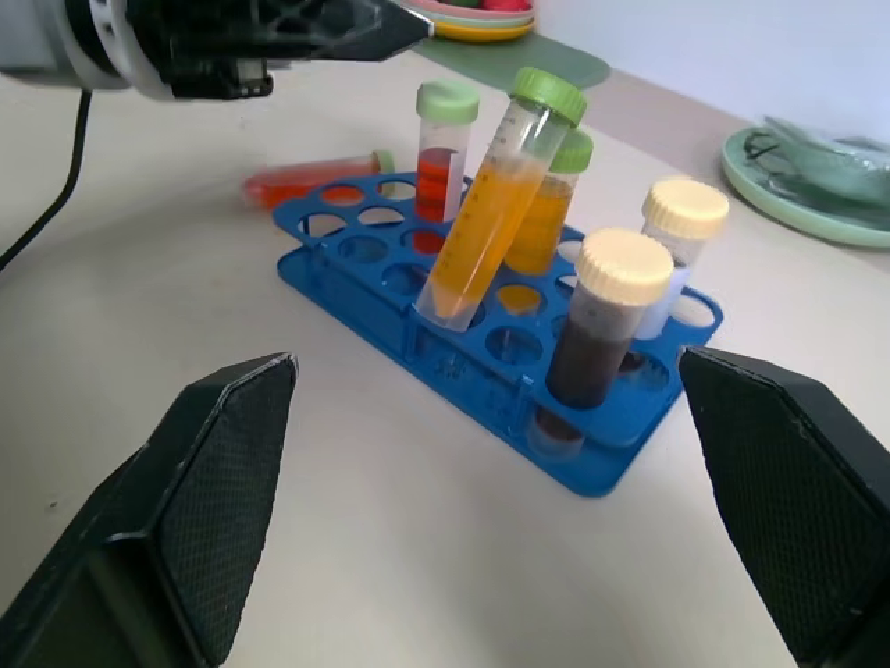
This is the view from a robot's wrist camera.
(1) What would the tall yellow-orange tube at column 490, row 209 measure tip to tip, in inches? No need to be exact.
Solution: 5 in.
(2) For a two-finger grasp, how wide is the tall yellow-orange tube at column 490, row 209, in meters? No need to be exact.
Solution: 0.03 m.
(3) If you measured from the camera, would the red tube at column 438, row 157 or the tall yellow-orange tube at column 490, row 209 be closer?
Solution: The tall yellow-orange tube.
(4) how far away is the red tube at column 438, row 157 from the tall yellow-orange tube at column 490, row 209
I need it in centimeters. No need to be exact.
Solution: 8 cm.
